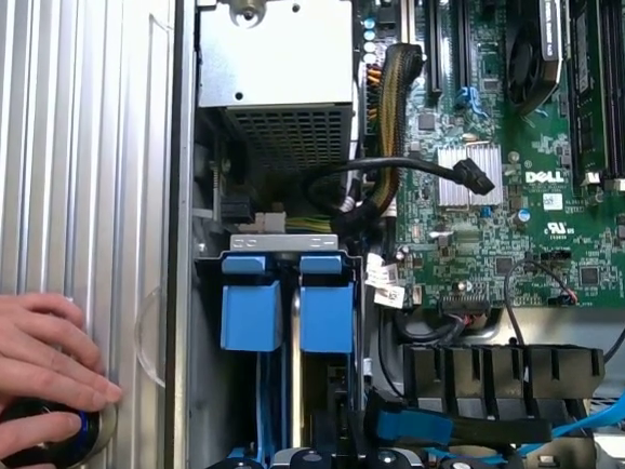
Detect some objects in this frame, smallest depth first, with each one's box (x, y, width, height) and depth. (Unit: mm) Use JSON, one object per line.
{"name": "silver heat sink", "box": [199, 0, 155, 173], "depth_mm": 172}
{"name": "blue drive bracket", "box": [300, 255, 55, 99], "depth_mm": 173}
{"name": "blue drive bracket", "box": [221, 255, 61, 97], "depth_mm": 174}
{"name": "black power cable", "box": [301, 157, 193, 58], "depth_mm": 244}
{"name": "black cooling fan", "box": [507, 8, 54, 107], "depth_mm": 254}
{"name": "silver heat sink", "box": [438, 145, 65, 62], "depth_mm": 303}
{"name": "black power cable", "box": [393, 311, 63, 33], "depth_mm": 306}

